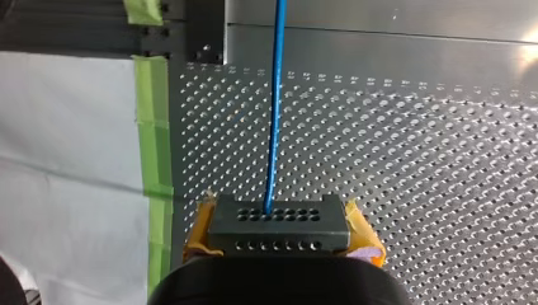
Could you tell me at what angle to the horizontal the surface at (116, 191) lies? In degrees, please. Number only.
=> 2
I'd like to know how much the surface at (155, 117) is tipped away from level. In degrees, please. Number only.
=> 0
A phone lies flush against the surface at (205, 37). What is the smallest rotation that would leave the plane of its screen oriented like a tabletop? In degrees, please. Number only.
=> 2
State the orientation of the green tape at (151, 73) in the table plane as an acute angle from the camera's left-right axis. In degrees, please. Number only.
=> 87
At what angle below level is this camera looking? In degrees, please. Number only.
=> 67
